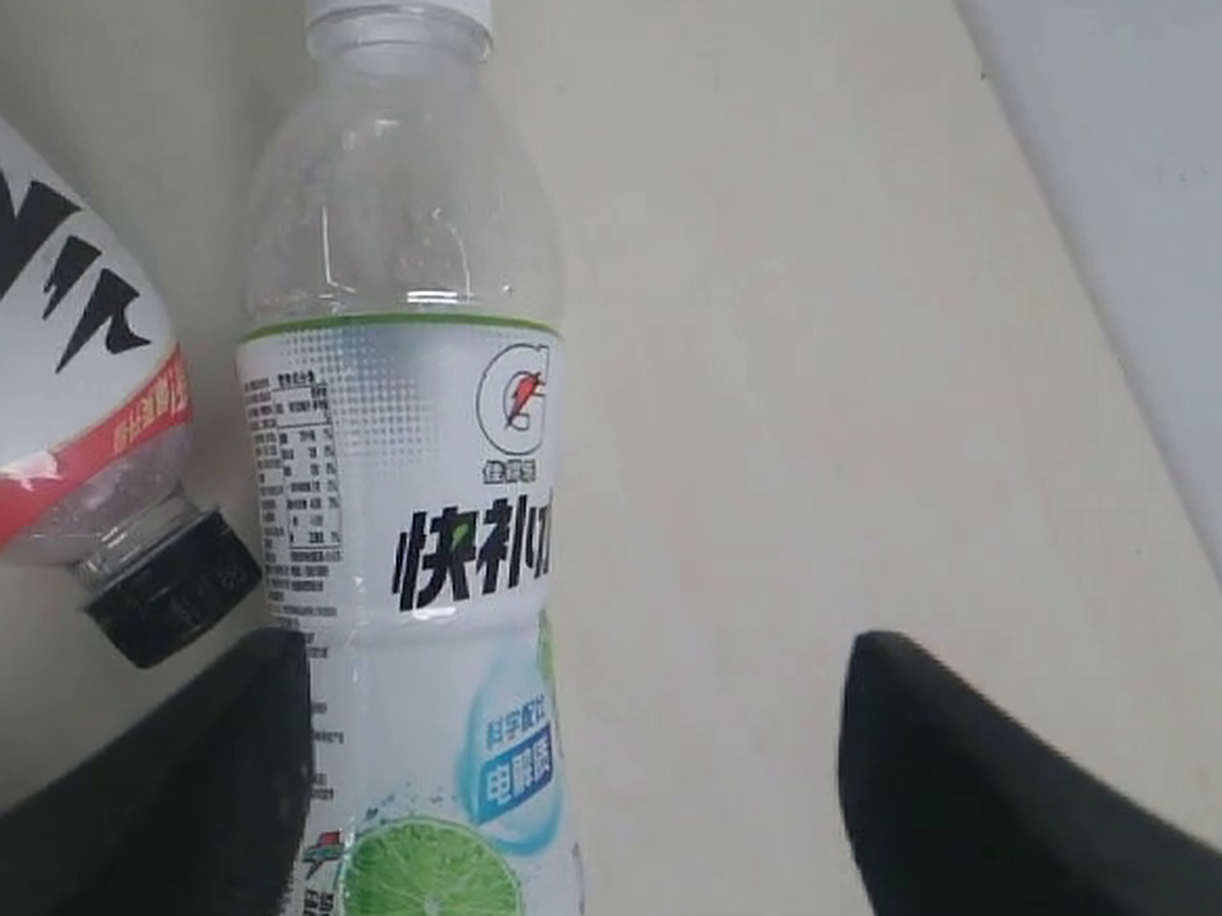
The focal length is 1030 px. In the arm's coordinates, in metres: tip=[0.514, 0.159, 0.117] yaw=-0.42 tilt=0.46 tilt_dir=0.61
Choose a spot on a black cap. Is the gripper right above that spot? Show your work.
Black cap: pixel (175, 587)
Where the gripper would land: (471, 605)
Offset right in the picture ≈ -0.055 m
Offset up in the picture ≈ 0.002 m
Picture right, in the arm's axes = (cos(yaw), sin(yaw)) = (cos(-0.42), sin(-0.42)) = (0.913, -0.408)
Picture up, in the arm's axes = (-sin(yaw), cos(yaw)) = (0.408, 0.913)
Move = offset right × picture right + offset up × picture up = -0.055 × (0.913, -0.408) + 0.002 × (0.408, 0.913) = (-0.049, 0.024) m
Goal = tip + move = (0.514, 0.159) + (-0.049, 0.024) = (0.465, 0.183) m
Distance to move = √((-0.049)² + 0.024²) = 0.055 m
Lined up (within 0.02 m)? 0.055 ≥ 0.02, so no
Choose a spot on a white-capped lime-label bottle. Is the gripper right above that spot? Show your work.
White-capped lime-label bottle: pixel (422, 564)
Where the gripper would land: (471, 605)
Offset right in the picture ≈ -0.010 m
Offset up in the picture ≈ 0.008 m
Picture right, in the arm's axes = (cos(yaw), sin(yaw)) = (cos(-0.42), sin(-0.42)) = (0.913, -0.408)
Picture up, in the arm's axes = (-sin(yaw), cos(yaw)) = (0.408, 0.913)
Move = offset right × picture right + offset up × picture up = -0.010 × (0.913, -0.408) + 0.008 × (0.408, 0.913) = (-0.006, 0.011) m
Goal = tip + move = (0.514, 0.159) + (-0.006, 0.011) = (0.508, 0.170) m
Distance to move = √((-0.006)² + 0.011²) = 0.013 m
Lined up (within 0.02 m)? 0.013 < 0.02, so yes
